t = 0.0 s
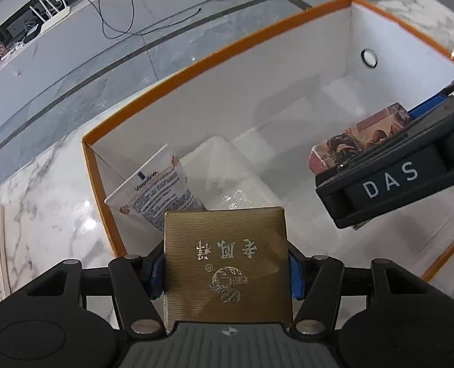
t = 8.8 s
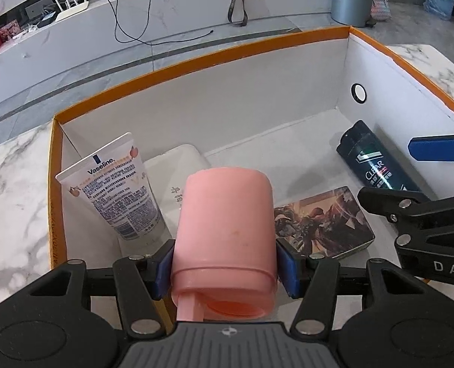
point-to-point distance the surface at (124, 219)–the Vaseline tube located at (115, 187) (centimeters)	3
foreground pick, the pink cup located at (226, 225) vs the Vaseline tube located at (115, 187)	pink cup
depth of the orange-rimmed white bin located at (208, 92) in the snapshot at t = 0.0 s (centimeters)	23
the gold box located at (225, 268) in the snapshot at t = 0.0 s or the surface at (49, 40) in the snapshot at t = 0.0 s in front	gold box located at (225, 268) in the snapshot at t = 0.0 s
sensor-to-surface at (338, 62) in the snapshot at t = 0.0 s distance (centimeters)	28
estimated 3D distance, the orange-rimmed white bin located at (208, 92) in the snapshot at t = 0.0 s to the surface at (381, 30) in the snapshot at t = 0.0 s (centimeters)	18
